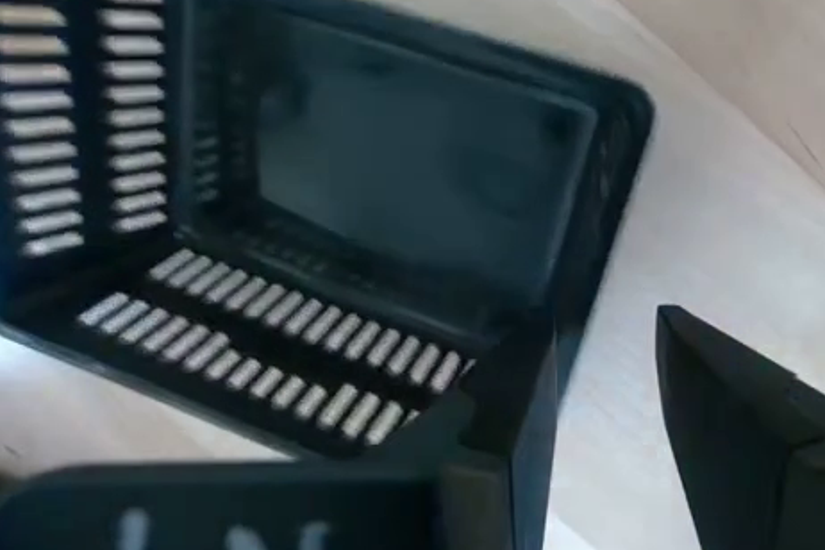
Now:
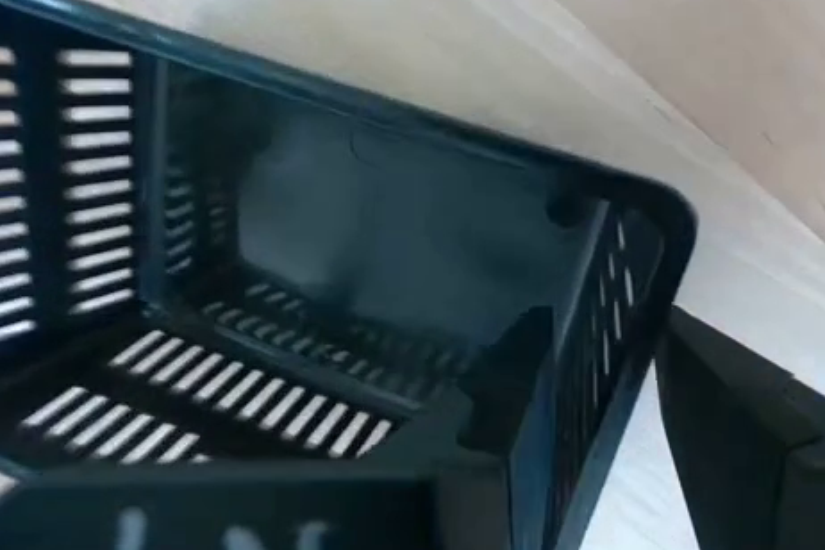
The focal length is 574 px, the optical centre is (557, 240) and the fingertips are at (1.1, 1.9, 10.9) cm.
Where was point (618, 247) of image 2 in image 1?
[600, 159]
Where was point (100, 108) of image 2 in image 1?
[136, 40]
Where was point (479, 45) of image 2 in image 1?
out of view
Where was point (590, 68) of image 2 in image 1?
out of view
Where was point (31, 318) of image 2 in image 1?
[79, 232]
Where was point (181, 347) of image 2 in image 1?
[209, 264]
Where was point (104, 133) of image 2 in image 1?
[140, 64]
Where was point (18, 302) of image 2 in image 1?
[69, 217]
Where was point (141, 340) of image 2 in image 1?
[175, 255]
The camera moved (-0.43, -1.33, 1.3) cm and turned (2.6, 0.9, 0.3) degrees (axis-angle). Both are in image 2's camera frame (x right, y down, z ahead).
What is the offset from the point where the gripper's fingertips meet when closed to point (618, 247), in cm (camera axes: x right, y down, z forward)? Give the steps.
Same point in image 1: (600, 159)
Lens distortion: small
Without the rotation = (600, 159) rotated by (-2.6, -0.9, -0.3) degrees = (590, 185)
Parallax in y = 185 − 247 = -62 px
Pixels from centre = 185 − 240 = -55 px
Depth = (focal length × move down − pixels from centre × move ahead) ÷ parallax = (574 × (-1.33) − (-55) × 1.3) ÷ (-62) = (-763.42 − (-71.5)) ÷ (-62) = -691.92 ÷ (-62) = 11.2 cm
Right of the camera = (x − centre x) × depth ÷ focal length = (618 − 557) × 11.2 ÷ 574 = 1.2 cm
Down from the camera = (y − centre y) × depth ÷ focal length = (247 − 240) × 11.2 ÷ 574 = 0.1 cm
Offset = (right, down, depth) − fingertips = (1.2, 0.1, 11.2) − (1.1, 1.9, 10.9) = (0.1, -1.8, 0.3) cm
Is that point where the fingertips would close? maybe
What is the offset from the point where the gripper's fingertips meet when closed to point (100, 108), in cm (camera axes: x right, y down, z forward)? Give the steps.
Same point in image 1: (136, 40)
Lens distortion: small
Without the rotation = (136, 40) rotated by (-2.6, -0.9, -0.3) degrees = (127, 69)
Parallax in y = 69 − 108 = -39 px
Pixels from centre = 69 − 240 = -171 px
Depth = (focal length × move down − pixels from centre × move ahead) ÷ parallax = (574 × (-1.33) − (-171) × 1.3) ÷ (-39) = (-763.42 − (-222.3)) ÷ (-39) = -541.12 ÷ (-39) = 13.9 cm
Right of the camera = (x − centre x) × depth ÷ focal length = (100 − 557) × 13.9 ÷ 574 = -11.1 cm
Down from the camera = (y − centre y) × depth ÷ focal length = (108 − 240) × 13.9 ÷ 574 = -3.2 cm
Offset = (right, down, depth) − fingertips = (-11.1, -3.2, 13.9) − (1.1, 1.9, 10.9) = (-12.2, -5.1, 3.0) cm
Is that point where the fingertips would close? no
